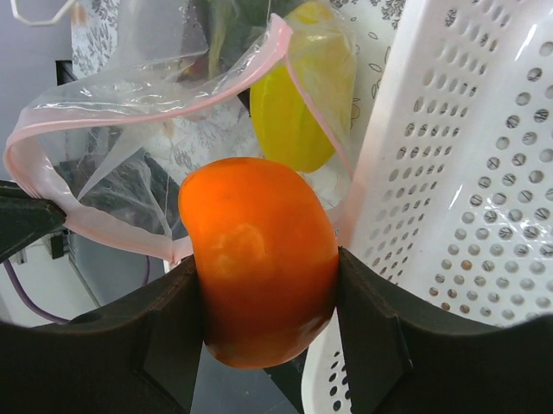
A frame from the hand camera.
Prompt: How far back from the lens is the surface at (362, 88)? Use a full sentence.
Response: From the lens, the surface at (362, 88) is about 24 centimeters away.

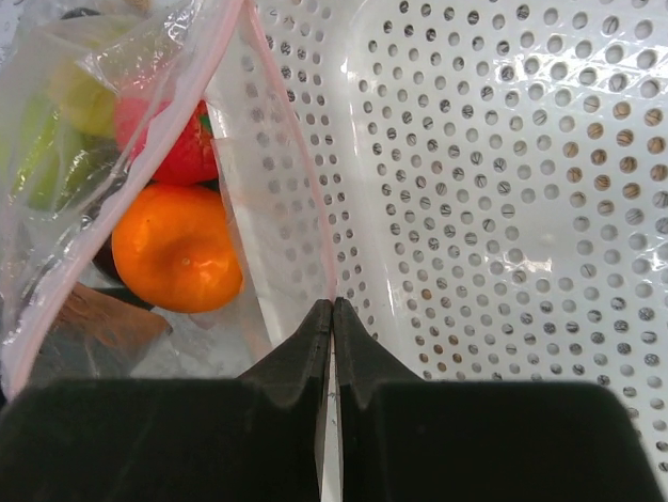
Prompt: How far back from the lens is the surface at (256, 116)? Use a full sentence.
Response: From the lens, the surface at (256, 116) is about 20 centimeters away.

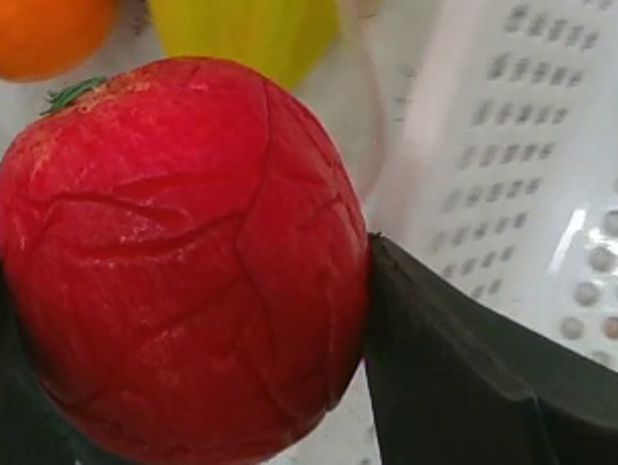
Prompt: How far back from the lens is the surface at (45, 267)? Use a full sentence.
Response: From the lens, the surface at (45, 267) is about 11 centimeters away.

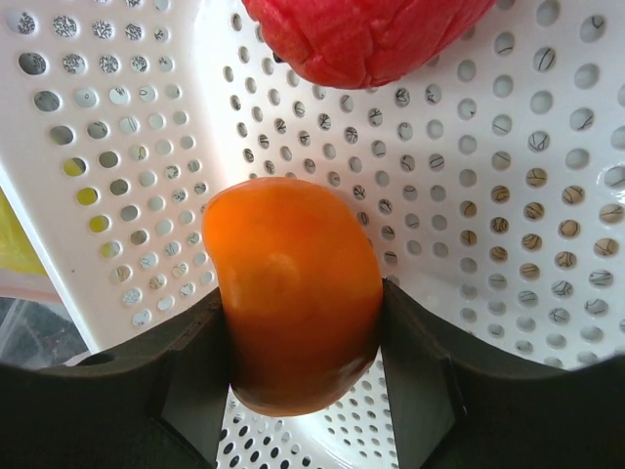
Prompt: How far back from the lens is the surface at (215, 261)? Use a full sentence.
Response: From the lens, the surface at (215, 261) is about 11 centimeters away.

